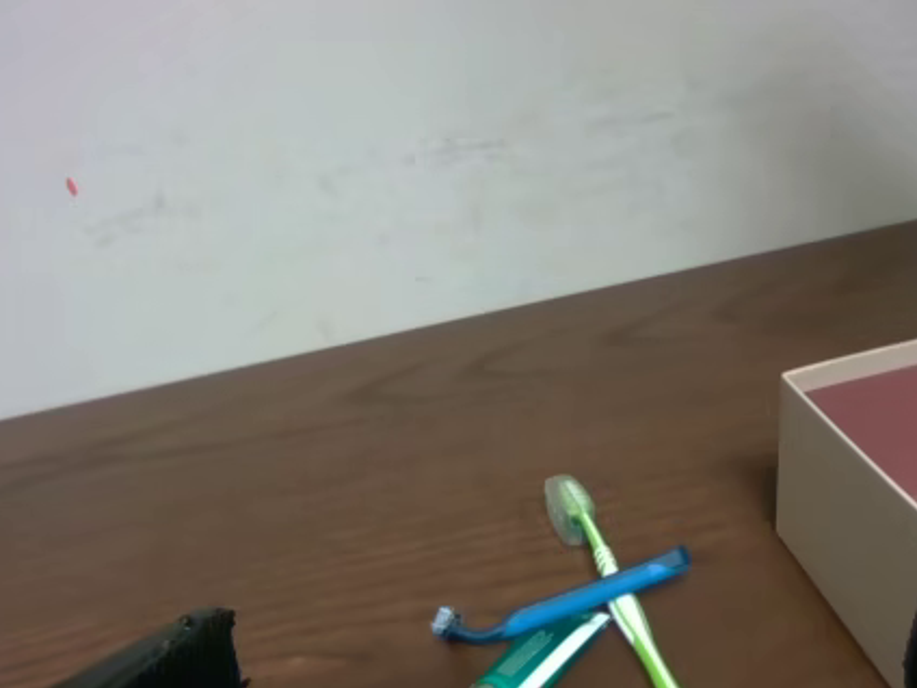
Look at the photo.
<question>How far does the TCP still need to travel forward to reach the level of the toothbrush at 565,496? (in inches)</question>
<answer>9.3</answer>
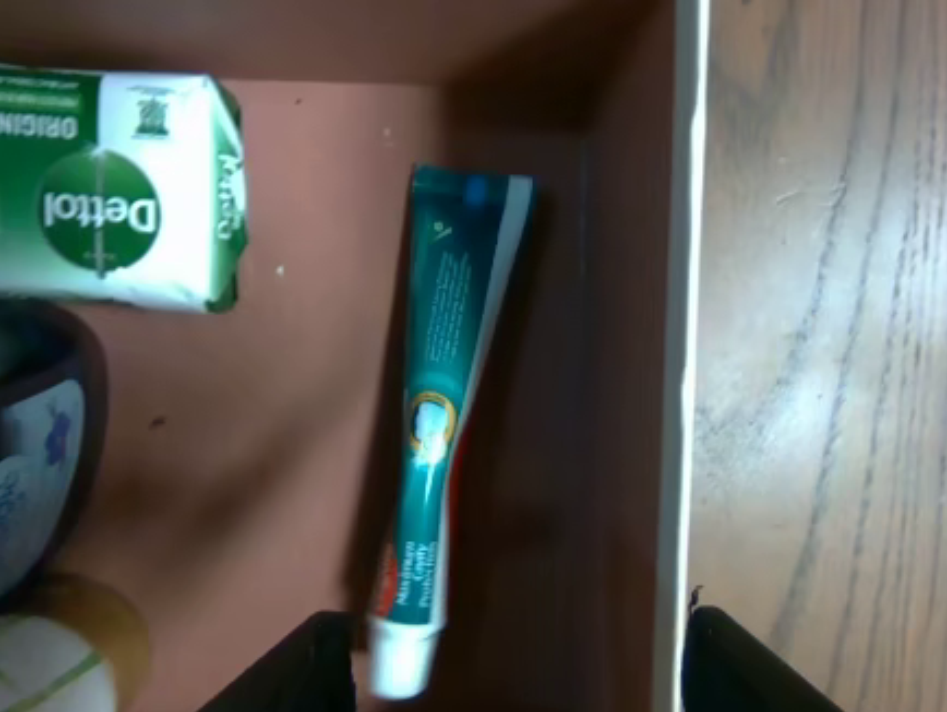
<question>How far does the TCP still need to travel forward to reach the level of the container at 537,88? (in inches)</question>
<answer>5.5</answer>
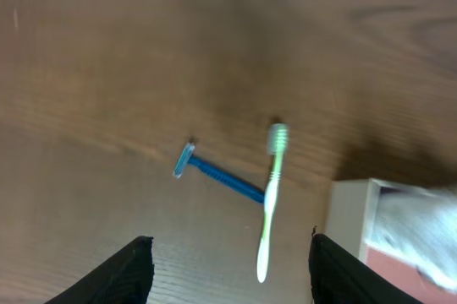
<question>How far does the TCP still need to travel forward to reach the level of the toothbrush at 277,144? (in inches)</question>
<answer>9.8</answer>
